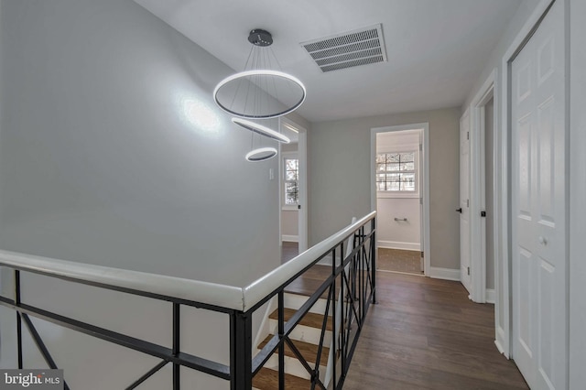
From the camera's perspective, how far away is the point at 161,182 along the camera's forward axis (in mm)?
1651

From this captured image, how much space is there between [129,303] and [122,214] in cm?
51

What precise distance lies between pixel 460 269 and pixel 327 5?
3.38 meters

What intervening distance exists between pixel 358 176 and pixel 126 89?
3118 mm

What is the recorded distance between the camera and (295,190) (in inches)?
236

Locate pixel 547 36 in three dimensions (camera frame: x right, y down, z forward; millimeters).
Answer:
(1250, -781, 1248)

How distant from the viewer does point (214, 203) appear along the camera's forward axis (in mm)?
2113

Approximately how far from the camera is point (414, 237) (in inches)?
196

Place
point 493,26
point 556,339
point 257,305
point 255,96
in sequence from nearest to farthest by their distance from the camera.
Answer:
1. point 257,305
2. point 556,339
3. point 493,26
4. point 255,96

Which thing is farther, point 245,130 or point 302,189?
point 302,189

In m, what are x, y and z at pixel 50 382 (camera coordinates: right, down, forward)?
(-0.76, 0.58, 0.79)

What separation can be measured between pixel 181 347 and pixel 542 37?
2883 mm

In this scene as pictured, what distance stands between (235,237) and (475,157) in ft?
8.34

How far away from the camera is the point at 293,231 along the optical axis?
5.95 m

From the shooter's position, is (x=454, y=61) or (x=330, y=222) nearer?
(x=454, y=61)

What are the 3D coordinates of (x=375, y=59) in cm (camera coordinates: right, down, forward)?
(70, -114, 215)

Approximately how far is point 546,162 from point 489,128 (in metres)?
1.63

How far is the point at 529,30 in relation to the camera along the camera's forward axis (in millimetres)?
1399

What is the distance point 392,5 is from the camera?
1.54 metres

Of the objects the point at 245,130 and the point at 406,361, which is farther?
the point at 245,130

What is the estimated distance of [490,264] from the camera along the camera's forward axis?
2625mm

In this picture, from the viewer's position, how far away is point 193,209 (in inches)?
74.9

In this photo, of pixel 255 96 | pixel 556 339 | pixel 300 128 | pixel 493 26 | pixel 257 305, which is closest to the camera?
pixel 257 305
